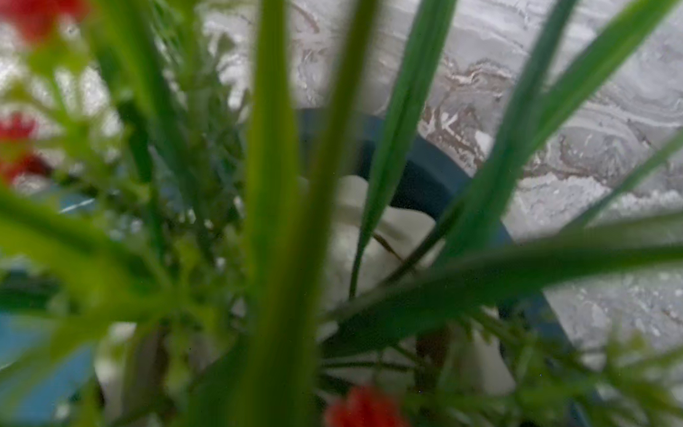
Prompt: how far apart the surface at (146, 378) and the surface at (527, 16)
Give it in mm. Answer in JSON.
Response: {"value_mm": 227}

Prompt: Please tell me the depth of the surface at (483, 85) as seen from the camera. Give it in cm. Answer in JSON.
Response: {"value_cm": 20.1}

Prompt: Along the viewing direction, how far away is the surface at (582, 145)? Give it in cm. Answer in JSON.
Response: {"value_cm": 19.9}

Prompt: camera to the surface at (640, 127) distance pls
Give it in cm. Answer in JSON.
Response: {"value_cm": 20.4}

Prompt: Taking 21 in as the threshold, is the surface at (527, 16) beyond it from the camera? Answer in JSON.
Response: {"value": false}

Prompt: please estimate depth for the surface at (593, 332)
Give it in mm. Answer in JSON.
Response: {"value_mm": 182}

